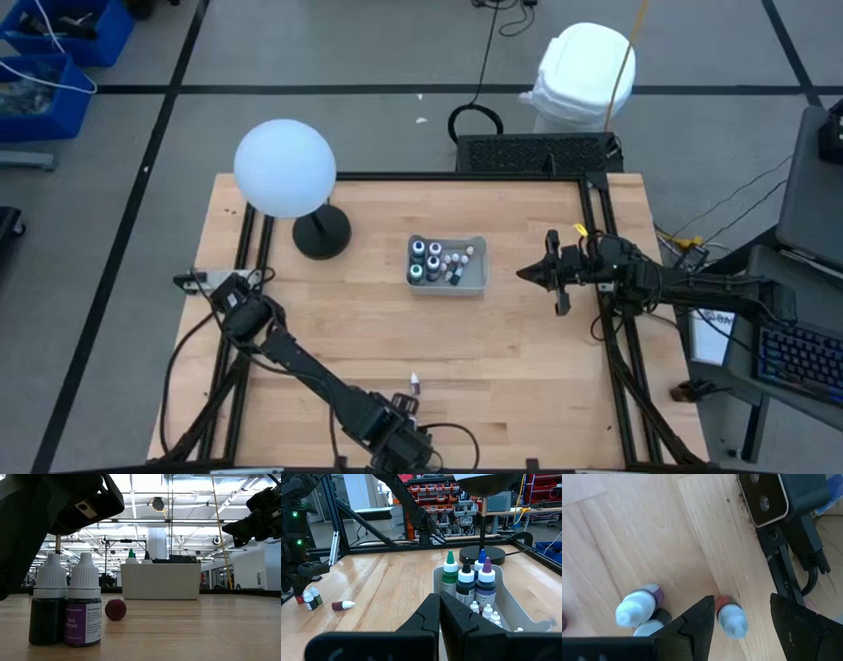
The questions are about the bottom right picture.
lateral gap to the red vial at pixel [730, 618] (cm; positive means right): -0.7
